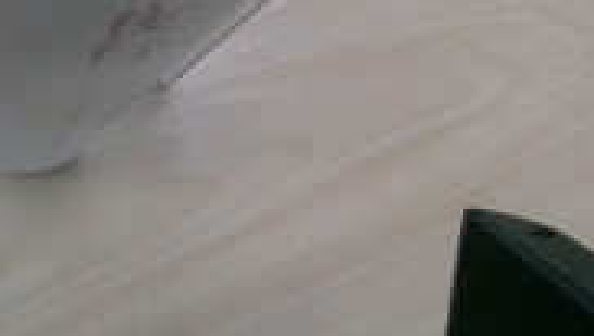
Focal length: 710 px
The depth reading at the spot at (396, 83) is 29.4 cm.
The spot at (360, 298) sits 27.9 cm from the camera.
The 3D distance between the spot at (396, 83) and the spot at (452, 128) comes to 3.0 cm.
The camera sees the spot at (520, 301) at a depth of 9.3 cm.
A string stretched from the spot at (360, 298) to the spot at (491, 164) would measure 7.9 cm.
